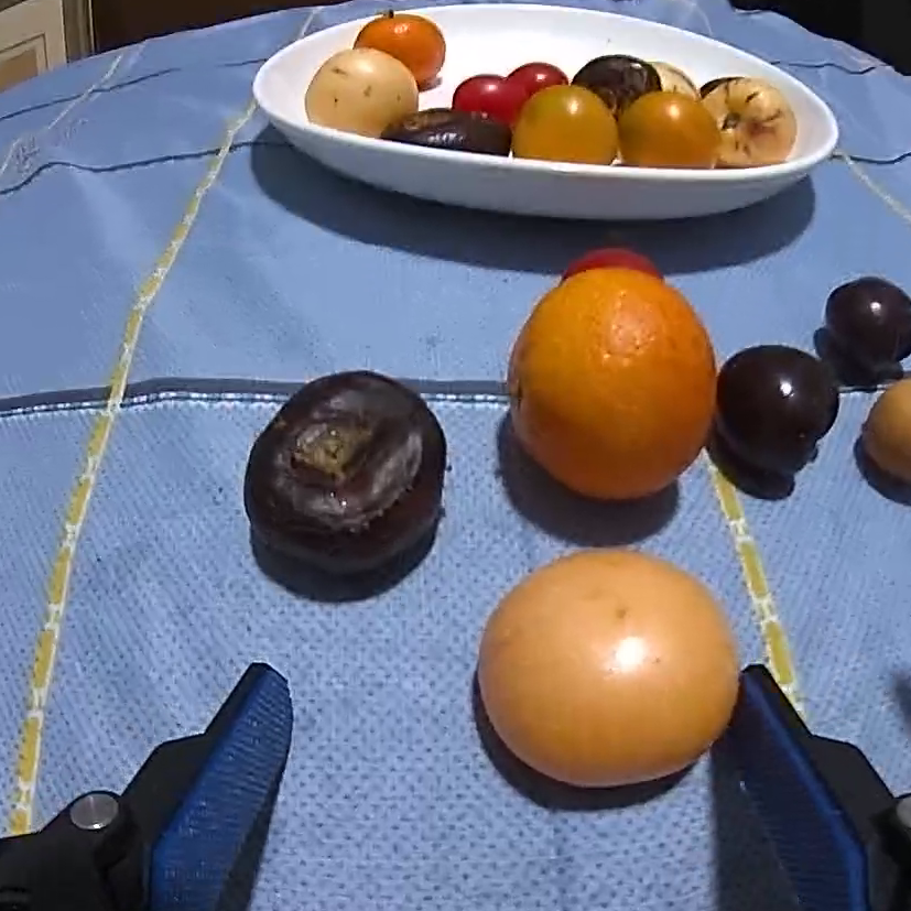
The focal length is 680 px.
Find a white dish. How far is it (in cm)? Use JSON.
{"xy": [488, 36], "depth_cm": 31.9}
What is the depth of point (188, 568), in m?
0.135
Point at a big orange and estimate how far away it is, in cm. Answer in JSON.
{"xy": [610, 360], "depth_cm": 12.0}
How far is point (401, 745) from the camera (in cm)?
11.7
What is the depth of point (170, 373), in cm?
16.9
